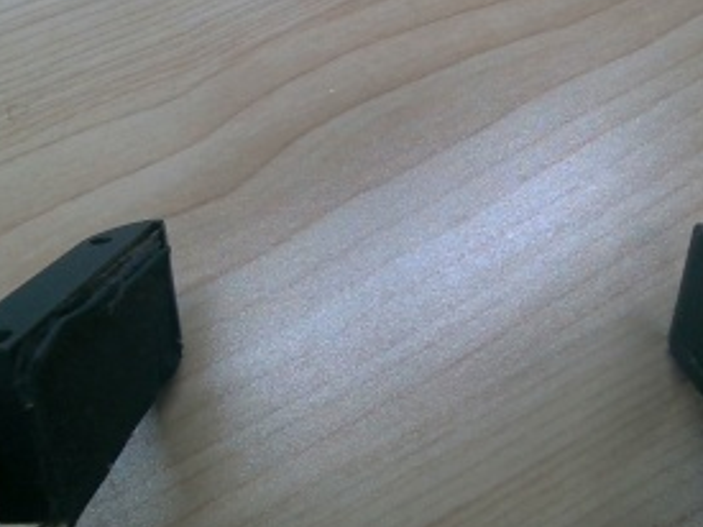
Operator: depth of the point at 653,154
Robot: 11.7 cm
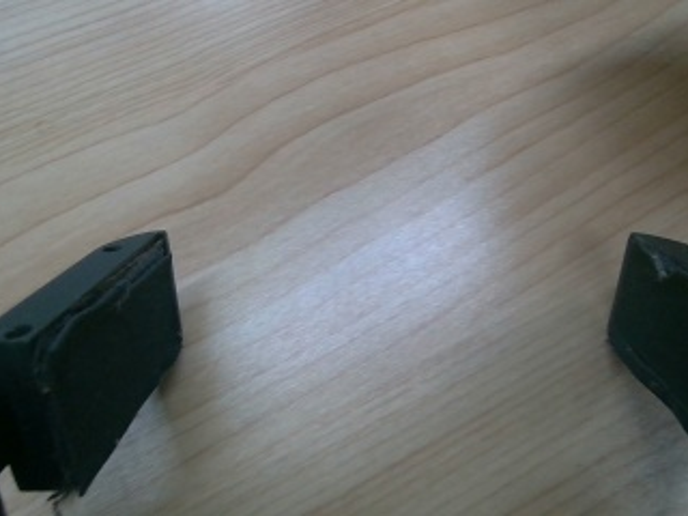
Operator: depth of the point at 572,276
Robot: 10.8 cm
